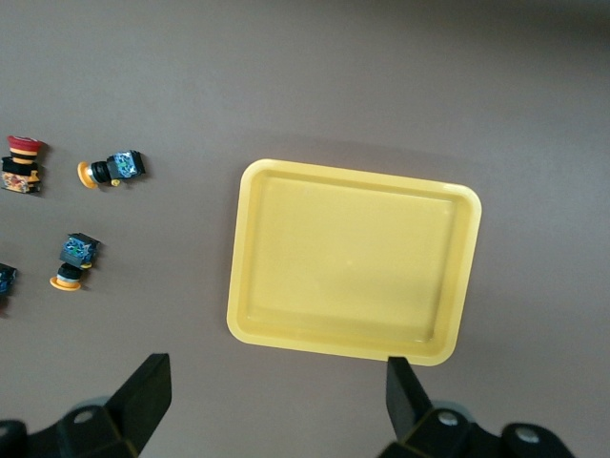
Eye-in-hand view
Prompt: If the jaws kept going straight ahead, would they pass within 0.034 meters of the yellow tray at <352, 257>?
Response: No.

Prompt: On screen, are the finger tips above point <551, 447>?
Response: Yes.

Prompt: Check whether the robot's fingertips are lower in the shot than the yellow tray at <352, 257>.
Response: Yes.

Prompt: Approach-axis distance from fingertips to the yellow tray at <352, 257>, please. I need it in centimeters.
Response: About 37.8 centimeters.

